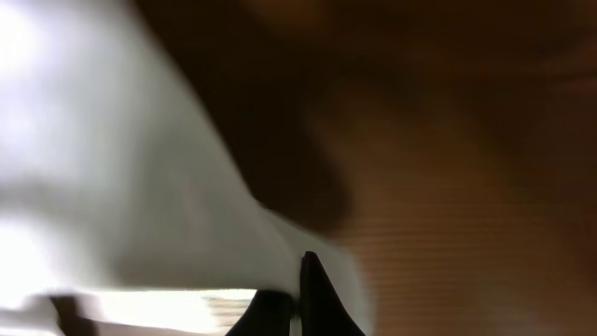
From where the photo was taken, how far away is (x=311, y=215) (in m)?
0.17

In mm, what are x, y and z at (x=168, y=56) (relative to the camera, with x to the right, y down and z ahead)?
(-63, -54, 149)

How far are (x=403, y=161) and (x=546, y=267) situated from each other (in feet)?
0.43

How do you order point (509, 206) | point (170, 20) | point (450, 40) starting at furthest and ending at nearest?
point (509, 206) → point (450, 40) → point (170, 20)

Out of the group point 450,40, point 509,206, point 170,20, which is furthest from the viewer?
point 509,206

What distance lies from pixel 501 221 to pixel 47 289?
10.53 inches

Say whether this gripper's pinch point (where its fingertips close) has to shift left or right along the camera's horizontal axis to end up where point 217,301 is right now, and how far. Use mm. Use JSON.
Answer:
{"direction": "left", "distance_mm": 44}

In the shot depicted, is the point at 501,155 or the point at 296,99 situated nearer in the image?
the point at 296,99

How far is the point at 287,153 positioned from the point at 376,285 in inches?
3.86

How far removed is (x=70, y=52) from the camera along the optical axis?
14.7 cm

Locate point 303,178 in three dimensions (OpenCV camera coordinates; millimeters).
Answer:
(4, 7, 167)

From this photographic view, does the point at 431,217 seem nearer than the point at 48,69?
No

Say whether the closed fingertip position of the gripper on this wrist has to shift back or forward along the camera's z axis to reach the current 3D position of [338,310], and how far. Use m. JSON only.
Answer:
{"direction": "back", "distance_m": 0.034}

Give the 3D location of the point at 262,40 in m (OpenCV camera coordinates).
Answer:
(-0.017, -0.063, 0.152)

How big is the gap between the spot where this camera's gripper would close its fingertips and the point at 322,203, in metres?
0.08

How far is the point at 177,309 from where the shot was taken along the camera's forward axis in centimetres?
16.9

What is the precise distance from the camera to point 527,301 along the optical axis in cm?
20.3

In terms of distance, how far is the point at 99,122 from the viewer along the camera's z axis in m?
0.15

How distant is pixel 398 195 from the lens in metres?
0.18

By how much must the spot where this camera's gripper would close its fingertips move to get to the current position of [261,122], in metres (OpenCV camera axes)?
(-0.018, -0.058, 0.064)

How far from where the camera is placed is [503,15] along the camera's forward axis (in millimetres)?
168

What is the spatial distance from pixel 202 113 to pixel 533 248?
223 millimetres

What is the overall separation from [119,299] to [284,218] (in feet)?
0.33

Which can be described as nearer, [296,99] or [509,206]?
[296,99]

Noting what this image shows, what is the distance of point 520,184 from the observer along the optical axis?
187 mm

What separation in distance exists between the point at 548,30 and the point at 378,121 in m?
0.11

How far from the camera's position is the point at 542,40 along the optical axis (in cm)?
17.4
